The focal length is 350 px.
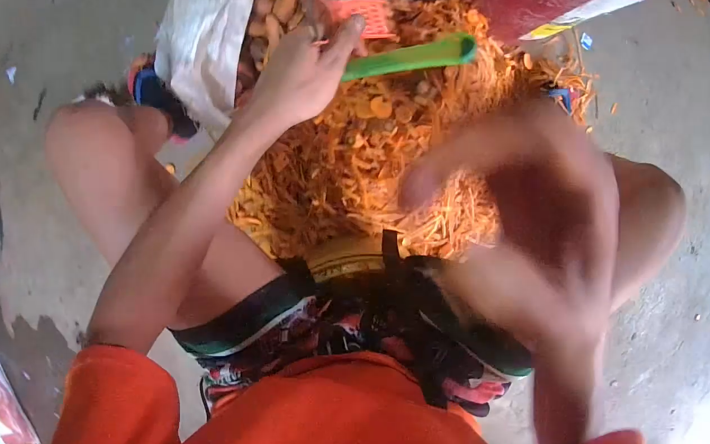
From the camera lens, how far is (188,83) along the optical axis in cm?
45.2

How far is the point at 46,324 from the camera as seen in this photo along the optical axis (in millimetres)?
846

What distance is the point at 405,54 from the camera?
284mm

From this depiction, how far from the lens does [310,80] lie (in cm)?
27.7

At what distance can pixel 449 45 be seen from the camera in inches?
10.75

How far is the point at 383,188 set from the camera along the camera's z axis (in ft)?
1.988

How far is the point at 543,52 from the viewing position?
0.689m

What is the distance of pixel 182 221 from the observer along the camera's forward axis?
0.822 feet

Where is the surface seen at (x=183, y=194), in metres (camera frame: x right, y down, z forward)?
(-0.137, -0.024, 0.257)

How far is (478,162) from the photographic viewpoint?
0.110 meters
